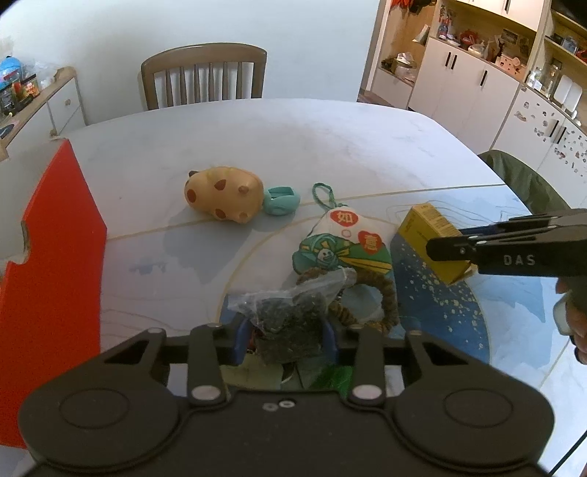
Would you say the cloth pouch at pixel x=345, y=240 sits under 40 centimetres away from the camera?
Yes.

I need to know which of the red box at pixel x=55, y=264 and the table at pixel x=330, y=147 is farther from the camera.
table

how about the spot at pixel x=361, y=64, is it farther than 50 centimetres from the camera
Yes.

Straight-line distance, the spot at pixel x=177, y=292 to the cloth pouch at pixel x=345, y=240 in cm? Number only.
13.7

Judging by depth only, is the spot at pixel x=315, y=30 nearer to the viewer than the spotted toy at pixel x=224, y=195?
No.

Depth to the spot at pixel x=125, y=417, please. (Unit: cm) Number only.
4.5

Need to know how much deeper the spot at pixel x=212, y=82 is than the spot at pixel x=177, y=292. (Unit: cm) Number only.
65.1

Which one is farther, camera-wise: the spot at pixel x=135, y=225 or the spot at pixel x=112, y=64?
spot at pixel x=112, y=64

